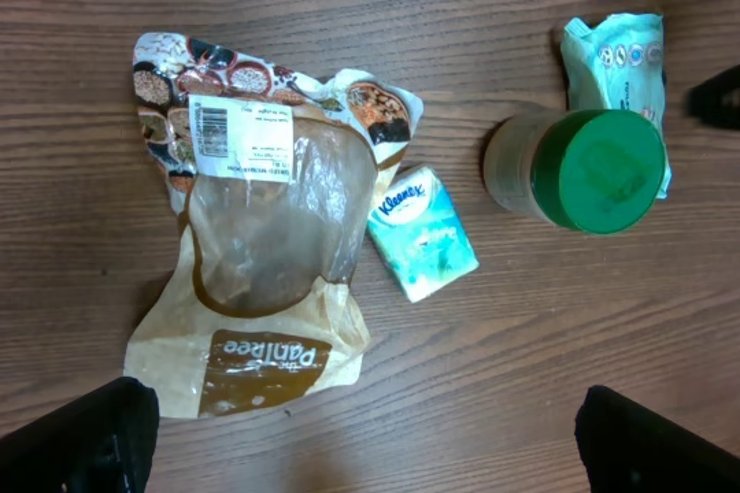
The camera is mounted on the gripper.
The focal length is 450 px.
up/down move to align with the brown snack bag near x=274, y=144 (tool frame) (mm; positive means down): -21
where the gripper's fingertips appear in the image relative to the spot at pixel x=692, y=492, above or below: above
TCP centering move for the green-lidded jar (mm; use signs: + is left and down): [-107, -11]
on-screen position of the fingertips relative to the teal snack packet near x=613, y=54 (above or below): below
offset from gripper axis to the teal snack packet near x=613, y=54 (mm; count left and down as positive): [-157, -60]
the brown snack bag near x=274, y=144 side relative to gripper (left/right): left
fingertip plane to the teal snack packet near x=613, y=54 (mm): 234
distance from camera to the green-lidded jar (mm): 227
